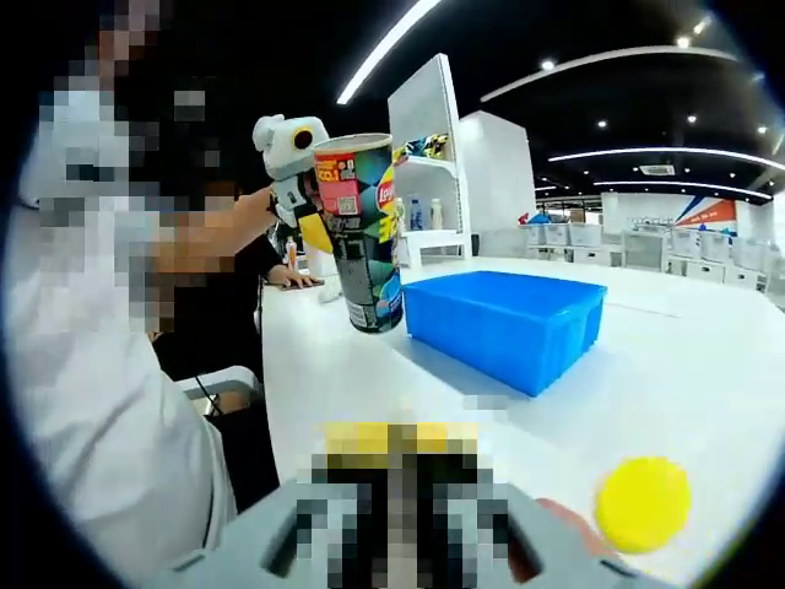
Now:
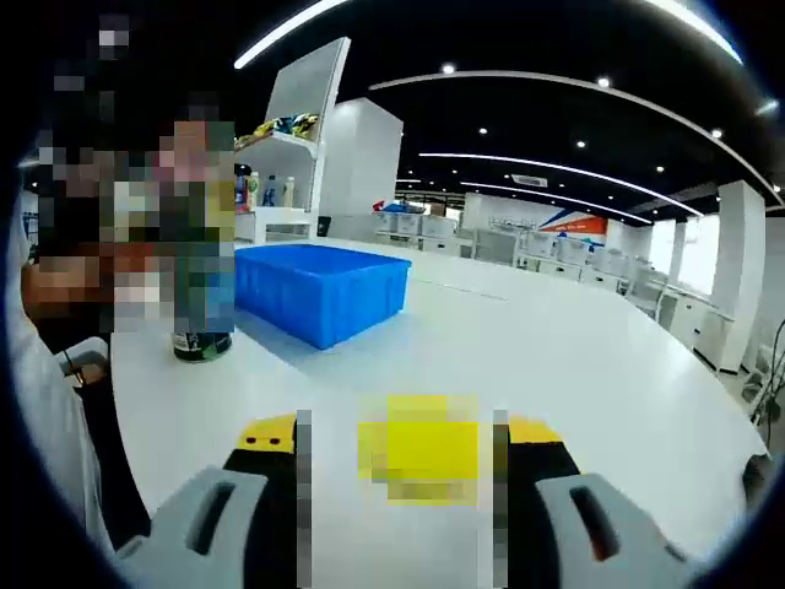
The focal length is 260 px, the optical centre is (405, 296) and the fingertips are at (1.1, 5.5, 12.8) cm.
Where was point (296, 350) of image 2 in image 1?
[499, 396]
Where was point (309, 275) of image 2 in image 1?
[520, 316]
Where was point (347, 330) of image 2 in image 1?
[556, 372]
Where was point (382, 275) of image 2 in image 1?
[588, 307]
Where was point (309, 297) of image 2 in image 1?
[521, 339]
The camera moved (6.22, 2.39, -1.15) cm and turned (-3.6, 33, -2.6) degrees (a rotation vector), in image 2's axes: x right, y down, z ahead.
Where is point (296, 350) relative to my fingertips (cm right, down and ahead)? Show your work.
In image 1: (499, 396)
Lens distortion: too large to triangulate
Depth by eye ≈ 23.2 cm
Right of the camera ≈ -10.6 cm
Down from the camera ≈ 5.3 cm
From the fingertips = (right, down, depth) − fingertips = (-10.6, 5.3, 23.2) − (1.1, 5.5, 12.8) = (-11.7, -0.2, 10.4) cm
Between the fingers? no
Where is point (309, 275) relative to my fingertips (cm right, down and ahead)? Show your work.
In image 1: (520, 316)
Lens distortion: too large to triangulate
Depth by eye ≈ 21.9 cm
Right of the camera ≈ -8.5 cm
Down from the camera ≈ -1.8 cm
From the fingertips = (right, down, depth) − fingertips = (-8.5, -1.8, 21.9) − (1.1, 5.5, 12.8) = (-9.6, -7.3, 9.1) cm
Between the fingers? no
